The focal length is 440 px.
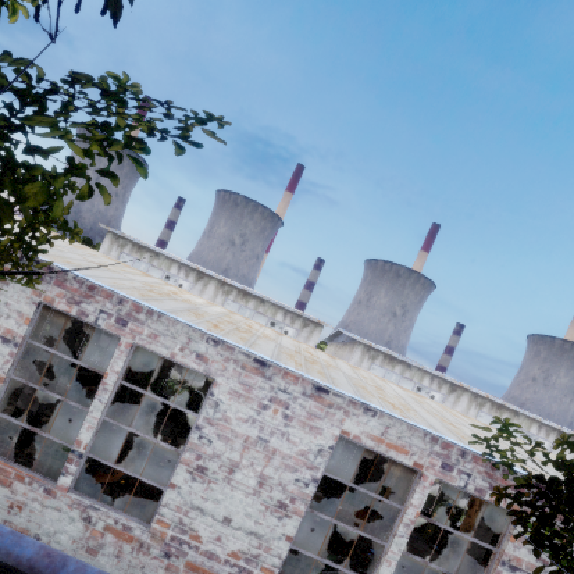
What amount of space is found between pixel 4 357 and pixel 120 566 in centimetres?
454

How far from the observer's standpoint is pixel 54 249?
405 inches

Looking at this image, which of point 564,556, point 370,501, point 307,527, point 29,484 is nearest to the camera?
point 564,556

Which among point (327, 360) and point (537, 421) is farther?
point (537, 421)

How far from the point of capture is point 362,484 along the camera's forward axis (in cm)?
1978

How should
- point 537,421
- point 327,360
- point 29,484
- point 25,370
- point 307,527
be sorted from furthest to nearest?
point 537,421
point 25,370
point 307,527
point 327,360
point 29,484

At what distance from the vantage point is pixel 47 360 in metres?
11.1

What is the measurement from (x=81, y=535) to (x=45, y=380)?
183 inches

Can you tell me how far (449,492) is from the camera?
29469 mm

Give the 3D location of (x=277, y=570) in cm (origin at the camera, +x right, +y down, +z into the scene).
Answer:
(-18, 536, 776)

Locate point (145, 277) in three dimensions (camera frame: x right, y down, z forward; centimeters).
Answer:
(-417, -21, 1297)

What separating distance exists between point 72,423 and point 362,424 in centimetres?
1084

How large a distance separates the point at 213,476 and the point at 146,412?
12799mm

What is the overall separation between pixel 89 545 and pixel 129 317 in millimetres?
4408

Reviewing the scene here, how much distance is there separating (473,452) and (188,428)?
1350 centimetres

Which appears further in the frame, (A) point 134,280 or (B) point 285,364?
(A) point 134,280

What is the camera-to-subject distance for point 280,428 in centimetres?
812

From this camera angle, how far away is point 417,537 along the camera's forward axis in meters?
18.8

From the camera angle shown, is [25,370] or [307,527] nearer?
[307,527]

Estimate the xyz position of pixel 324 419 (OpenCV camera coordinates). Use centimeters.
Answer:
(70, 252, 817)

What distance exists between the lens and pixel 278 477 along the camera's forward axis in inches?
315

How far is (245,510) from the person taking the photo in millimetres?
7891

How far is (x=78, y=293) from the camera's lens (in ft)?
27.3
